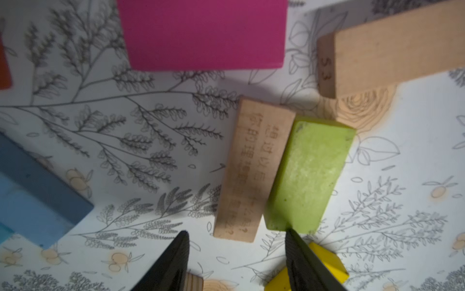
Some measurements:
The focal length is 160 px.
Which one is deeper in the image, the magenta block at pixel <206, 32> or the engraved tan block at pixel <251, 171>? I think the engraved tan block.
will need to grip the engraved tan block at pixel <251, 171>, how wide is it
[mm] roughly 25 millimetres
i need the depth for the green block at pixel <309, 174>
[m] The green block at pixel <309, 174> sits about 0.08 metres away.
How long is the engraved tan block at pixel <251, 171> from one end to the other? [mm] 74 millimetres end to end.
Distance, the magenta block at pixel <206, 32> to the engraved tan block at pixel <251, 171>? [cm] Just about 6 centimetres.
